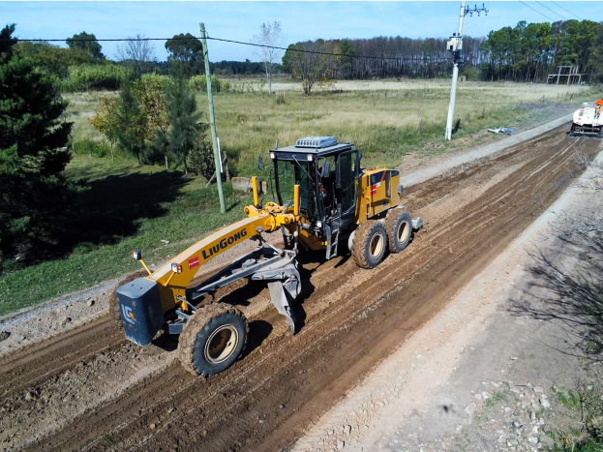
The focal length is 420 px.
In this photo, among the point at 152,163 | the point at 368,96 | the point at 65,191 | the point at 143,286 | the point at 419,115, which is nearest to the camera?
the point at 143,286

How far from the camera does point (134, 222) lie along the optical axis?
42.7 ft

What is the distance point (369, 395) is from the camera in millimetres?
5603

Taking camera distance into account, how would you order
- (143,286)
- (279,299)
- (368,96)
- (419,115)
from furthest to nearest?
(368,96) > (419,115) > (279,299) > (143,286)

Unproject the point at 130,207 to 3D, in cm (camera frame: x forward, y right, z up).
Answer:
(1463, -595, 64)

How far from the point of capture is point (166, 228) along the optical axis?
481 inches

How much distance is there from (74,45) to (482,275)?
8963 centimetres

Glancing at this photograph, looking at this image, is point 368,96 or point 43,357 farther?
point 368,96

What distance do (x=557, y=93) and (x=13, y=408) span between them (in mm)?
67894

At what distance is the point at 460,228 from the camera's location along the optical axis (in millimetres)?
11428

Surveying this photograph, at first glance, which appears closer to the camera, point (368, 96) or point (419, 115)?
point (419, 115)

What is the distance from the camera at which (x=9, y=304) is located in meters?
8.20

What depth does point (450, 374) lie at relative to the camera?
5923 millimetres

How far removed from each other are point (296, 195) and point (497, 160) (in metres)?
15.7

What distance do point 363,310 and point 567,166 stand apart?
50.3 feet

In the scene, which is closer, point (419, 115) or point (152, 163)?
point (152, 163)

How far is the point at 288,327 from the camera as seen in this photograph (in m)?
7.11

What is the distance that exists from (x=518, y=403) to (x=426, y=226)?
22.2 ft

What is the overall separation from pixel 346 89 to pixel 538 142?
172ft

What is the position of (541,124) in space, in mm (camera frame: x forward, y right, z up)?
(30077, 17705, 7499)

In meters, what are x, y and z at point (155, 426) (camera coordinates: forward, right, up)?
(5.20, -1.81, -2.48)

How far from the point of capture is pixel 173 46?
80692mm

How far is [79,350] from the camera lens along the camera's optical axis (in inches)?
264
